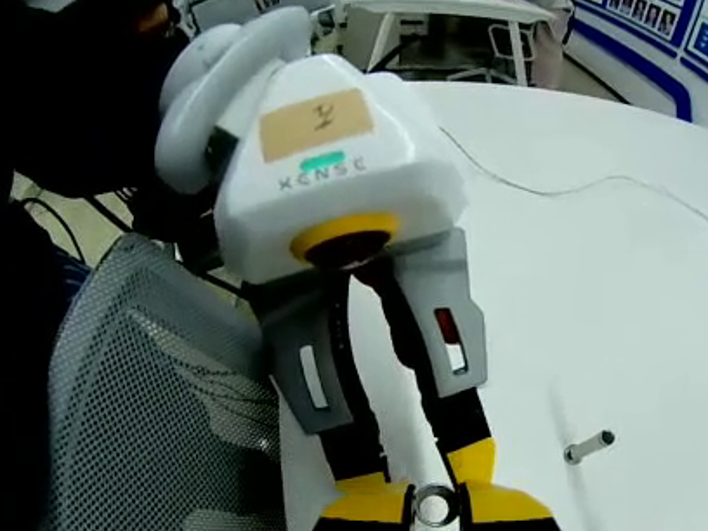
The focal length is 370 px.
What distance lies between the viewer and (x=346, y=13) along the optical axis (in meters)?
2.394

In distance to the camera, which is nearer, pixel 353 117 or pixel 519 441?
pixel 353 117

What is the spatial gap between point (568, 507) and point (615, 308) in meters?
0.205

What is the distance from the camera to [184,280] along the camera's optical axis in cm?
24.5

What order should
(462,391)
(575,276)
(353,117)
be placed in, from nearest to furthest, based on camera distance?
(353,117), (462,391), (575,276)

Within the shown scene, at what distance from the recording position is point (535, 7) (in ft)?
5.072

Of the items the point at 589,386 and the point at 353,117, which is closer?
the point at 353,117

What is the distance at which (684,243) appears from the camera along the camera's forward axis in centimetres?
34.3

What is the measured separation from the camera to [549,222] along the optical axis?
14.78 inches

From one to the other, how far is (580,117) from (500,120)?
19.0 centimetres

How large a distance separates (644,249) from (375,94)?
0.428 m

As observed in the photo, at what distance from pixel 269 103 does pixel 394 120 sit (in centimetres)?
3.2

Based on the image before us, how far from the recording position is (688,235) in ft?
1.158

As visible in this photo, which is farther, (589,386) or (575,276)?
(575,276)

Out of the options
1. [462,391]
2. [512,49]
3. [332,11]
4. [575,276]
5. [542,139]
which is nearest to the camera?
[462,391]

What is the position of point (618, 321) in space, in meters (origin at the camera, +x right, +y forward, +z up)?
(0.253, 0.284, -0.049)

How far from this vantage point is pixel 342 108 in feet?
0.265

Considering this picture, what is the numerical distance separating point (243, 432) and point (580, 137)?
62.9 cm

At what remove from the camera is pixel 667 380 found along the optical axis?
0.236 m

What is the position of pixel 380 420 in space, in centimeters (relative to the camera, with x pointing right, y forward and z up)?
(1.7, 25.7, -11.5)

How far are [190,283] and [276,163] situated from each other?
202 millimetres

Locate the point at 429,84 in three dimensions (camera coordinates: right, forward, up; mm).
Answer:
(126, 640, 355)

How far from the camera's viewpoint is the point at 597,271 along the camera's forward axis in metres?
0.326
